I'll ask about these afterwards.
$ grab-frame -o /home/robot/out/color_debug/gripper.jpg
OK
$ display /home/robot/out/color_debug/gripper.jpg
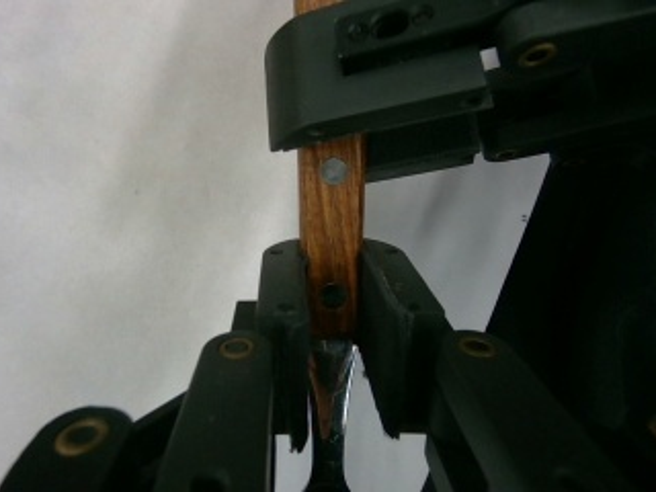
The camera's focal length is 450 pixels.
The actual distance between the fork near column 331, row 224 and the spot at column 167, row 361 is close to 0.105 meters.
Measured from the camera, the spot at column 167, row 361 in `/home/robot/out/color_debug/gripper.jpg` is 0.158 meters away.
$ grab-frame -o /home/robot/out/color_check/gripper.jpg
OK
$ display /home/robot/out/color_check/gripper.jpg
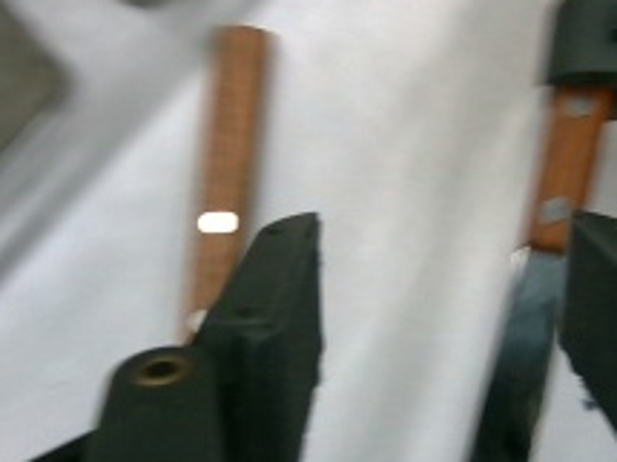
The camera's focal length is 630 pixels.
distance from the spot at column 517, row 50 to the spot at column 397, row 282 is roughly 0.086 meters
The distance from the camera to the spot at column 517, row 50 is 0.195 meters.
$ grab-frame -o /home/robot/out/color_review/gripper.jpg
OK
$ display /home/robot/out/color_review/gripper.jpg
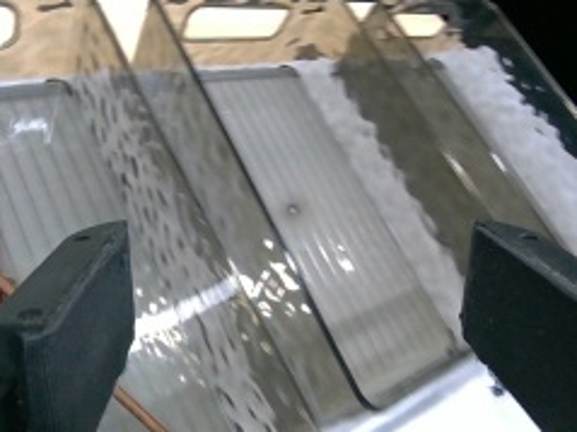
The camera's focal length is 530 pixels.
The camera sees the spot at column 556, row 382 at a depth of 0.080 meters.
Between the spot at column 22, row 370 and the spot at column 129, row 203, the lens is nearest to the spot at column 22, row 370.
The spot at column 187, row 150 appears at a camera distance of 0.295 meters.
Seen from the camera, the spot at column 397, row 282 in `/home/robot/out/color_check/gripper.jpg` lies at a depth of 0.182 meters.
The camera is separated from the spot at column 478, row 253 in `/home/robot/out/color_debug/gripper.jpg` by 0.181 meters.
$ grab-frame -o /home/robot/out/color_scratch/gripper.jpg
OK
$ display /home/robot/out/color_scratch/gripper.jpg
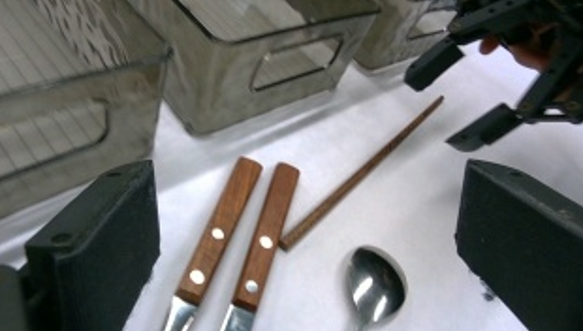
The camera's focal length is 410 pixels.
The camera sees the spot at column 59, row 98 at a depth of 0.159 meters.
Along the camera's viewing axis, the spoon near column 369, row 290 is 0.233 meters out.
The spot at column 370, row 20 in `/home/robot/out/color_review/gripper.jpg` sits 0.417 meters from the camera.
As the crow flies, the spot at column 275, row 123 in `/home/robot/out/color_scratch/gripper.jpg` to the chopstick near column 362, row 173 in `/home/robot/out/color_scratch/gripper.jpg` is 0.072 meters.
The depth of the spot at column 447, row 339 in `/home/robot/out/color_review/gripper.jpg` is 0.363 meters.
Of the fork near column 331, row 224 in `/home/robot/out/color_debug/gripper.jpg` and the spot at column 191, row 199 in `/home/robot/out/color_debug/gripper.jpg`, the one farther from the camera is the spot at column 191, row 199 in `/home/robot/out/color_debug/gripper.jpg`.
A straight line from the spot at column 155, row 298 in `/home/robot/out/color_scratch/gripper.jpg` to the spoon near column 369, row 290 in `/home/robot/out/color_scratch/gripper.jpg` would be 0.116 meters long.
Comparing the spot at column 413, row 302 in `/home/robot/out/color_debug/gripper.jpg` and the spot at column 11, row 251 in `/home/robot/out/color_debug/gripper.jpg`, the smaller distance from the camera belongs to the spot at column 413, row 302 in `/home/robot/out/color_debug/gripper.jpg`.
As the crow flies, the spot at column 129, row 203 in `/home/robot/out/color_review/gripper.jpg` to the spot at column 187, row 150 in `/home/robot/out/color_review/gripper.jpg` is 0.045 meters.
